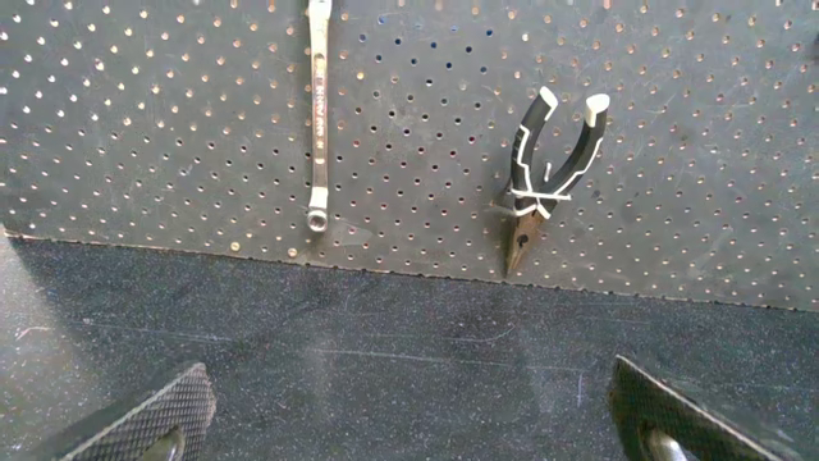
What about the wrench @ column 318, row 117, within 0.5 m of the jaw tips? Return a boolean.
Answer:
True
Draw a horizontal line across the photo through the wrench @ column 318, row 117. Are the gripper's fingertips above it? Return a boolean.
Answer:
False
